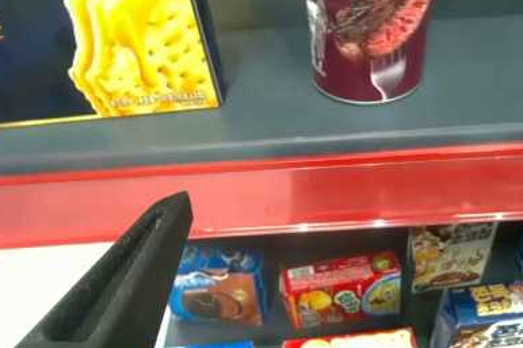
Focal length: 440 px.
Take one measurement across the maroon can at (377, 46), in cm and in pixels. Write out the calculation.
Real size ≈ 6.0 cm
Edges: (312, 46), (424, 46)
Size in the image = 424 - 312 = 112 px
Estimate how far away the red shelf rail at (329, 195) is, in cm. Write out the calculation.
Real size ≈ 3.9 cm
Edges: (327, 156), (331, 229)
Size in the image = √((331 - 327)² + (229 - 156)²) = 73 px
Depth = focal length × real size / size in the image = 440 × 3.9 / 73 = 23.5 cm
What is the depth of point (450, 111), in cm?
23.8
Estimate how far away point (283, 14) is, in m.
0.324
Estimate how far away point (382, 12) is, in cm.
21.0
